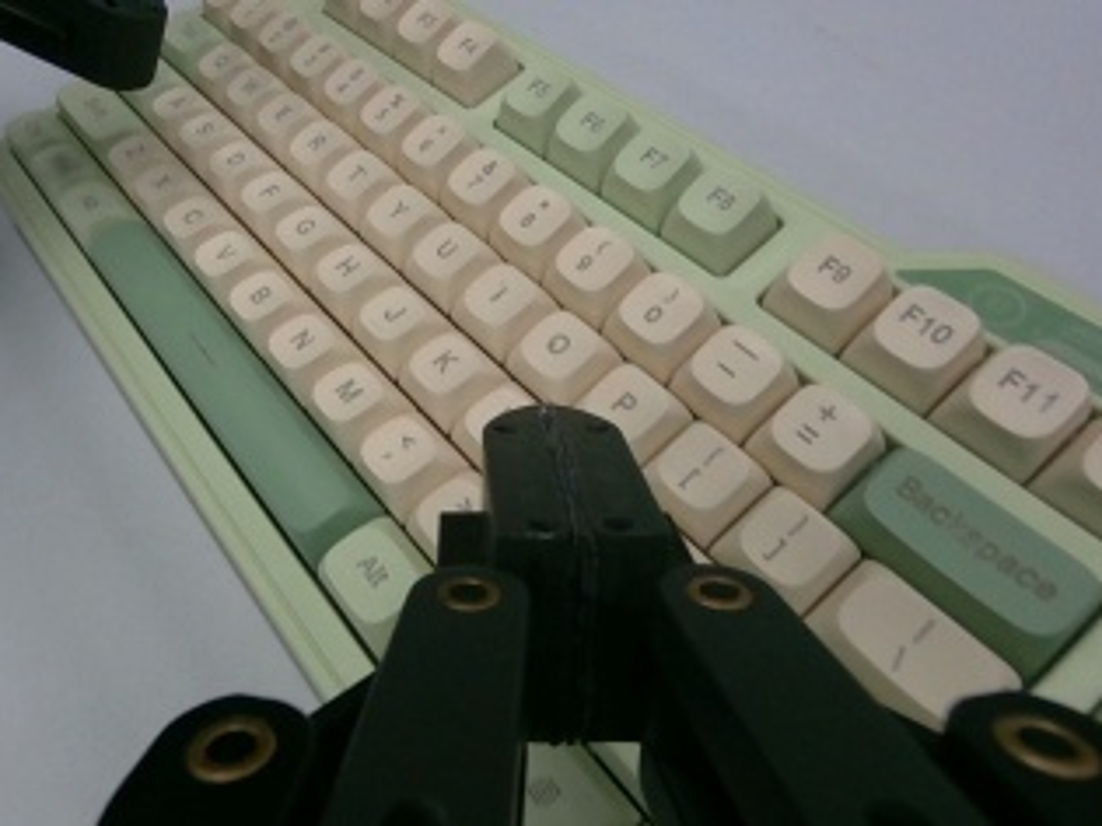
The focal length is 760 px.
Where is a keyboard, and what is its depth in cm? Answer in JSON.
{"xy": [379, 236], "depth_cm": 18.1}
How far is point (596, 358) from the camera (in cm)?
15.1
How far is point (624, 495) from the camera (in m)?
0.08
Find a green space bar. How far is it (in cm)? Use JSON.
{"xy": [313, 491], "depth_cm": 15.0}
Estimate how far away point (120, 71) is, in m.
0.18
